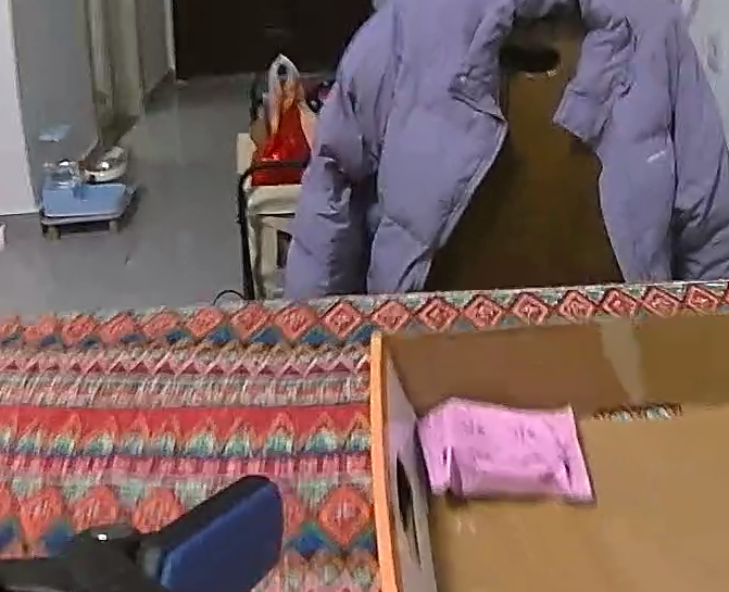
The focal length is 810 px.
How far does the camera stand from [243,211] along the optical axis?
1.563m

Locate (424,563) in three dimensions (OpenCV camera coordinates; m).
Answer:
(0.025, 0.126, 0.369)

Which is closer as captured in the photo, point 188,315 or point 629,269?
point 188,315

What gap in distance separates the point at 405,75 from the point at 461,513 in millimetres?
875

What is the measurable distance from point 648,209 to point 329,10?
12.497 feet

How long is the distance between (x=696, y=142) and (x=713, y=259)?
204 millimetres

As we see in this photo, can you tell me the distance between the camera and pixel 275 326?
61.2cm

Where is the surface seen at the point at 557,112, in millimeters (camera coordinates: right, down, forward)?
(282, -274, 1162)

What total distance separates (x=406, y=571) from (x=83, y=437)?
0.871 ft

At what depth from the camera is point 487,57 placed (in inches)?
44.75

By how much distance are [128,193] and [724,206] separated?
2.131 metres

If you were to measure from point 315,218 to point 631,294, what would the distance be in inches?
30.85

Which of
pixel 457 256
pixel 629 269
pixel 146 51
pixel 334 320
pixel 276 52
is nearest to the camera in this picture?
pixel 334 320

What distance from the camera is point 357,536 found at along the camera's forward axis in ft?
1.364

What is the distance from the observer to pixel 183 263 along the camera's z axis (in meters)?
2.491

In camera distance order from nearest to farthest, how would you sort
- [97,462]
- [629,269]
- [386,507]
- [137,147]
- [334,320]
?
[386,507] → [97,462] → [334,320] → [629,269] → [137,147]

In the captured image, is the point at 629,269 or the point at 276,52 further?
the point at 276,52

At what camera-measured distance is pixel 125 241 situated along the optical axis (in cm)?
265.1

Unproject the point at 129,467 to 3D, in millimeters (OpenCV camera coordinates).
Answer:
(-145, 102, 472)

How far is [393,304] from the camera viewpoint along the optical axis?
2.085 ft

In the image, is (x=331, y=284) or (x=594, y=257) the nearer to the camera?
(x=594, y=257)

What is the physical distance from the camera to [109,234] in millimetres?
2723

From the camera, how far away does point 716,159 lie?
1162 millimetres
